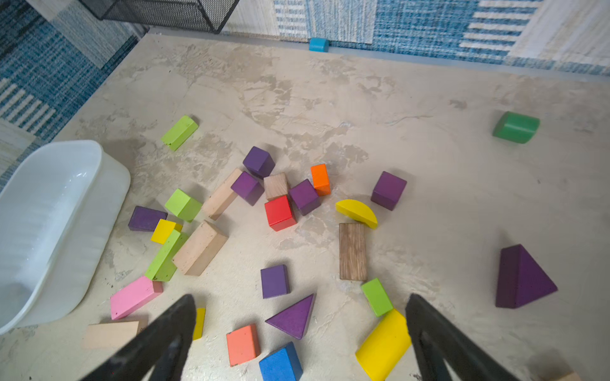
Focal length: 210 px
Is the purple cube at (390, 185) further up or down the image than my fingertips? up
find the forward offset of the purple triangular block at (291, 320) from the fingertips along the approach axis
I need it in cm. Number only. 7.8
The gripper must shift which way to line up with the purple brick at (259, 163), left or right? left
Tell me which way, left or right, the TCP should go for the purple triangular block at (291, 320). left
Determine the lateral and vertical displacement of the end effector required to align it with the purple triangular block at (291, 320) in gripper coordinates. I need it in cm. left: 1.2 / down: 12.3
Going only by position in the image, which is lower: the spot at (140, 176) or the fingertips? the fingertips
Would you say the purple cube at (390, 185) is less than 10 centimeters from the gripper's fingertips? no
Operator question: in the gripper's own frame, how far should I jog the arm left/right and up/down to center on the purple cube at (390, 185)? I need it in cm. right: 10.3 / down: 2.2
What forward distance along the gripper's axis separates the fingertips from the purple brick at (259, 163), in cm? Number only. 22.0
